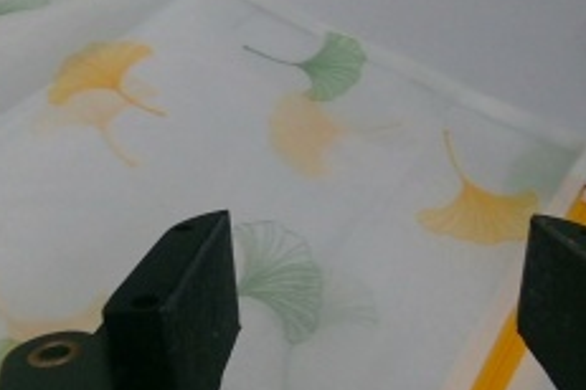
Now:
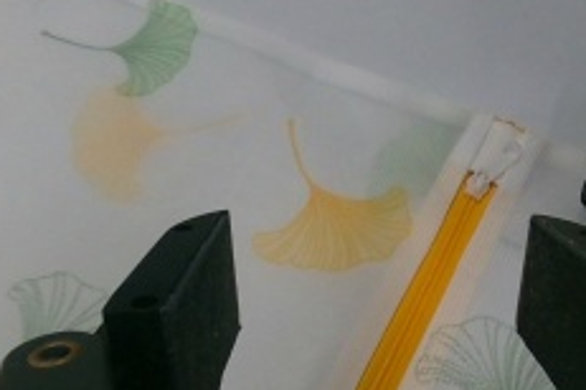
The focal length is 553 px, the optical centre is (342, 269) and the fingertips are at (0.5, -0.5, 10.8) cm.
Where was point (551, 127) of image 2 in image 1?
out of view
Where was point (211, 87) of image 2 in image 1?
[378, 101]
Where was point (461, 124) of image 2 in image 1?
[577, 149]
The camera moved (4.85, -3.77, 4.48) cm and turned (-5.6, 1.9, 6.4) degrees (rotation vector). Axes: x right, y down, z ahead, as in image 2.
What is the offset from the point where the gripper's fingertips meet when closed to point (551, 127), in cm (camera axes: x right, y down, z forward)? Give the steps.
Match in image 1: out of view, so can't triangulate
Depth ~ 21.3 cm
Right of the camera = (x - centre x) * depth / focal length = (551 - 342) * 21.3 / 553 = 8.1 cm
Down from the camera = (y - centre y) * depth / focal length = (127 - 269) * 21.3 / 553 = -5.5 cm
From the fingertips = (right, down, depth) - fingertips = (8.1, -5.5, 21.3) - (0.5, -0.5, 10.8) = (7.6, -5.0, 10.5) cm
Would closing now pinch that exact spot? no
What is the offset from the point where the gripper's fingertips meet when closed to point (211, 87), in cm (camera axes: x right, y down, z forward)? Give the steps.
Match in image 1: (378, 101)
Lens distortion: small
Without the rotation = (378, 101) rotated by (5.6, -1.9, -6.4) degrees = (338, 38)
Shift in x = 338 - 211 = 127 px
Pixels from centre = 338 - 342 = -4 px
Depth = (focal length * move right - pixels from centre * move ahead) / shift = (553 * 4.85 - (-4) * 4.48) / 127 = (2682.05 - (-17.92)) / 127 = 2699.97 / 127 = 21.3 cm
Right of the camera = (x - centre x) * depth / focal length = (211 - 342) * 21.3 / 553 = -5.0 cm
Down from the camera = (y - centre y) * depth / focal length = (87 - 269) * 21.3 / 553 = -7.0 cm
From the fingertips = (right, down, depth) - fingertips = (-5.0, -7.0, 21.3) - (0.5, -0.5, 10.8) = (-5.5, -6.5, 10.5) cm
Would closing now pinch that exact spot? no
